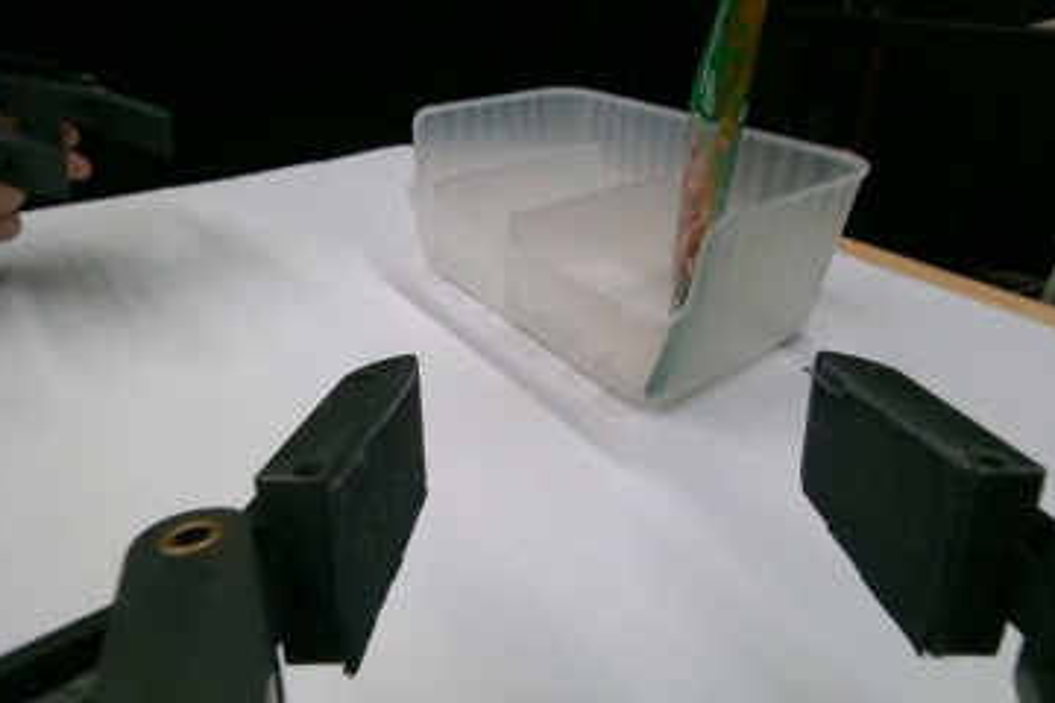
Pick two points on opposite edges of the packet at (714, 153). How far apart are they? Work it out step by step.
Physical span ≈ 1.8 cm
Edge pixels: (689, 148), (735, 158)
Span in the image = sqrt((735 - 689)^2 + (158 - 148)^2) = 47 px
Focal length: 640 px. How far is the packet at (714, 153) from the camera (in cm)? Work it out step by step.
Distance from the camera = focal length * physical span / span in the image = 640 * 1.8 / 47 = 24.5 cm
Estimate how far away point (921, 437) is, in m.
0.074
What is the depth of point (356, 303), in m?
0.369
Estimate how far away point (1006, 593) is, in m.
0.068
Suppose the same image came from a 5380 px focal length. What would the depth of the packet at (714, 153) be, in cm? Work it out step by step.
Distance from the camera = focal length * physical span / span in the image = 5380 * 1.8 / 47 = 206.0 cm
